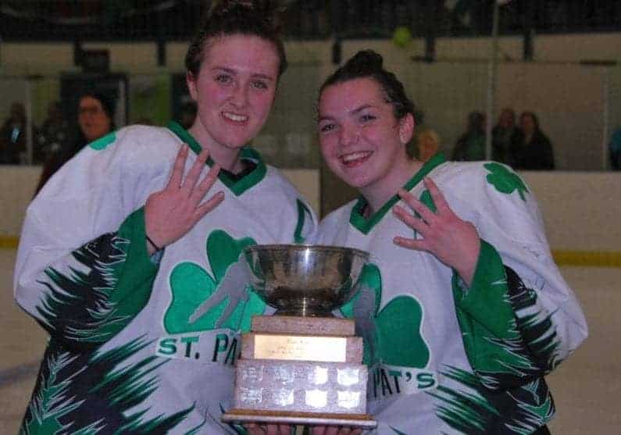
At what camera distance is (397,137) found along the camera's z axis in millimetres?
2461

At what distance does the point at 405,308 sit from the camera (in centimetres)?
222

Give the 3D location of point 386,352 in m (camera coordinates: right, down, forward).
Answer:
(0.16, 0.28, 2.24)

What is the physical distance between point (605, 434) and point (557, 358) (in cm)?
270

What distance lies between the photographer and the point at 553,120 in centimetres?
1061

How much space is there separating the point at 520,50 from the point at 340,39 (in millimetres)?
2159

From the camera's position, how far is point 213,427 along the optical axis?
2209 mm

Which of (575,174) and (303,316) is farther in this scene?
(575,174)

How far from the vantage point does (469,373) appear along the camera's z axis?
218cm

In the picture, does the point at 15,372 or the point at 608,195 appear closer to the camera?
the point at 15,372

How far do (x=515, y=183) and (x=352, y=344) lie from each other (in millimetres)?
478

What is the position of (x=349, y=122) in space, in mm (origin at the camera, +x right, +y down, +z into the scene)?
(88, -215, 2406)

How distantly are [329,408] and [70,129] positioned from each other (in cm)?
897

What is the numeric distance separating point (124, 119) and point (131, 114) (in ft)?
1.88

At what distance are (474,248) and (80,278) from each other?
2.50 ft

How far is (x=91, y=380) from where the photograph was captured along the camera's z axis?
2.15 m

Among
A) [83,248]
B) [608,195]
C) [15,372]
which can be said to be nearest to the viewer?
[83,248]

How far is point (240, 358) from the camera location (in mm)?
2072

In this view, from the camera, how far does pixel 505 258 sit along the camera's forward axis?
2.12m

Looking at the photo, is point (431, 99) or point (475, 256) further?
point (431, 99)

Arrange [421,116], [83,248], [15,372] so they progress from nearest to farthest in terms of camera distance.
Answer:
1. [83,248]
2. [421,116]
3. [15,372]

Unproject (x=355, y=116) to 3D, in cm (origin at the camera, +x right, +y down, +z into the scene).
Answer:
(10, -23, 241)

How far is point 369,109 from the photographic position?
2404mm
